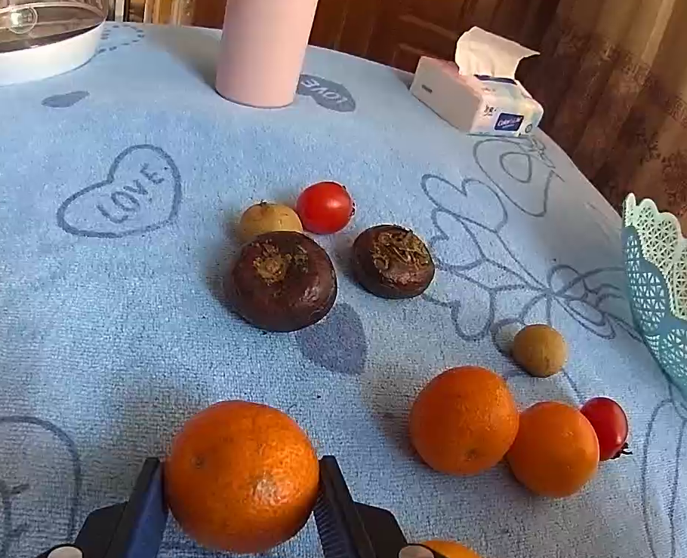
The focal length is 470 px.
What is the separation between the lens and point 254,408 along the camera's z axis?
10.8cm

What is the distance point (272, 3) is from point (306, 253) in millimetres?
212

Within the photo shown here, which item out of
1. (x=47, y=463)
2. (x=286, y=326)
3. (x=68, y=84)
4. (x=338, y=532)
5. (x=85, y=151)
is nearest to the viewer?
(x=338, y=532)

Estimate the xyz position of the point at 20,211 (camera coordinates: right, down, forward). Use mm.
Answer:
(-148, -38, 178)

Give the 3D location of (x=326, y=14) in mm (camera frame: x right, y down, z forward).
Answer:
(-7, -741, 1152)

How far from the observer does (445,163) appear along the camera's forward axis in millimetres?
349

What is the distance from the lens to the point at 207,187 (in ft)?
0.764

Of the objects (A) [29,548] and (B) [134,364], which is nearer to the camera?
(A) [29,548]

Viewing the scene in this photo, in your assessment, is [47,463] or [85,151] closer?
[47,463]

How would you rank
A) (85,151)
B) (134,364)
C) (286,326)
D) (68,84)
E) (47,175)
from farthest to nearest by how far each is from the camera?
1. (68,84)
2. (85,151)
3. (47,175)
4. (286,326)
5. (134,364)

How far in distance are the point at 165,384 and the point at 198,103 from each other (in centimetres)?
23.1

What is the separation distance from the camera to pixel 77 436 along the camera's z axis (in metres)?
0.120

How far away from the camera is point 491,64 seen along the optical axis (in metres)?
0.446

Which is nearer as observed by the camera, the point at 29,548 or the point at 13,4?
the point at 29,548

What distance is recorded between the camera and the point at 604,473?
0.187m

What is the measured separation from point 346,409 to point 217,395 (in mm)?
48

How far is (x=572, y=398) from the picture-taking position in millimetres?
216

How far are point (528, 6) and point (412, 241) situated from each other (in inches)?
50.47

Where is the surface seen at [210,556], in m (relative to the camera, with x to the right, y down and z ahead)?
(-0.035, 0.078, 0.109)

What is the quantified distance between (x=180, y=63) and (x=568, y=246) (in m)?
0.349

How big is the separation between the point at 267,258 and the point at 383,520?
0.112 m

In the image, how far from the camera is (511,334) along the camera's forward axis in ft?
0.761

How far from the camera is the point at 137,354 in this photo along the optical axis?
150mm
